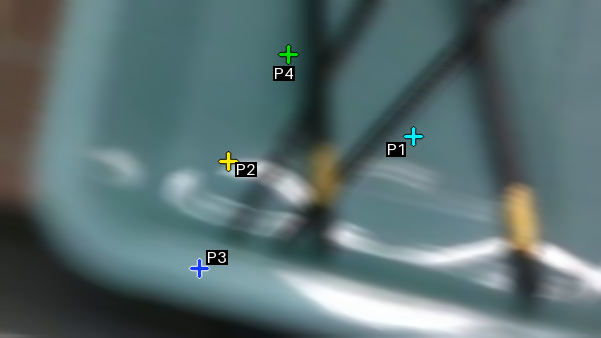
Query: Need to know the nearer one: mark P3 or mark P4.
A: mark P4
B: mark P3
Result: B
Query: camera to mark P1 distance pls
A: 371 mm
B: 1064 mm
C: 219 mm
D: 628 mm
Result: A
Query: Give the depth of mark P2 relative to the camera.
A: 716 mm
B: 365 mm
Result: B
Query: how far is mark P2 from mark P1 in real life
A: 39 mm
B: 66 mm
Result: B
